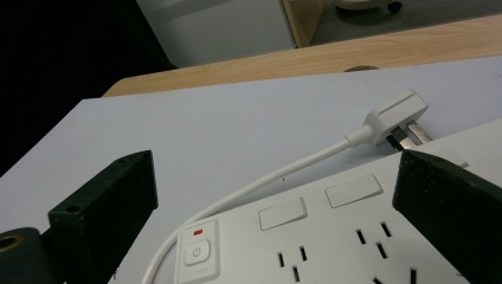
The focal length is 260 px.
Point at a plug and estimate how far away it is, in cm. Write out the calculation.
Pixel: (398, 114)
Endpoints: (378, 106), (391, 130)
Span in the image = sqrt((391 - 378)**2 + (130 - 106)**2) = 27 px
Actual span ~ 1.7 cm
Distance = focal length * actual span / span in the image = 260 * 1.7 / 27 = 16.4 cm
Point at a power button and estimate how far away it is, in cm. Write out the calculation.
Pixel: (198, 251)
Endpoints: (194, 244), (199, 262)
Span in the image = sqrt((199 - 194)**2 + (262 - 244)**2) = 19 px
Actual span ~ 1.2 cm
Distance = focal length * actual span / span in the image = 260 * 1.2 / 19 = 16.4 cm
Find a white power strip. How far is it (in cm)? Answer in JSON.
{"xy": [324, 233], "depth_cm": 13.9}
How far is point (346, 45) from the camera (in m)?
0.332
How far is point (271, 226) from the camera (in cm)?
15.4
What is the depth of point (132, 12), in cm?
128.2
